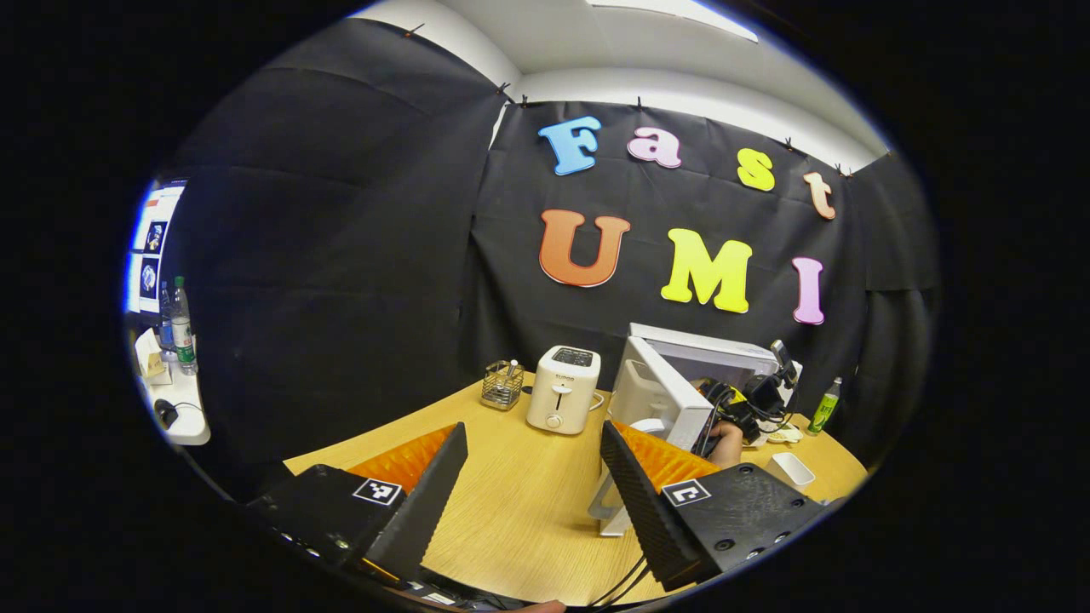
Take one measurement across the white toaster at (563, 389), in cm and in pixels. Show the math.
Real size ≈ 11.3 cm
Endpoints: (534, 382), (593, 396)
Size in the image = sqrt((593 - 534)^2 + (396 - 382)^2) = 61 px
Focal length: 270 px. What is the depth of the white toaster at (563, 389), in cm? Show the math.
Depth = focal length * real size / size in the image = 270 * 11.3 / 61 = 50.0 cm
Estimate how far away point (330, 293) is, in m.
0.566
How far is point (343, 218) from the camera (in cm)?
54.3
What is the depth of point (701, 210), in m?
0.803
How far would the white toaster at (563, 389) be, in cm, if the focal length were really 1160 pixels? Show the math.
Depth = focal length * real size / size in the image = 1160 * 11.3 / 61 = 214.9 cm
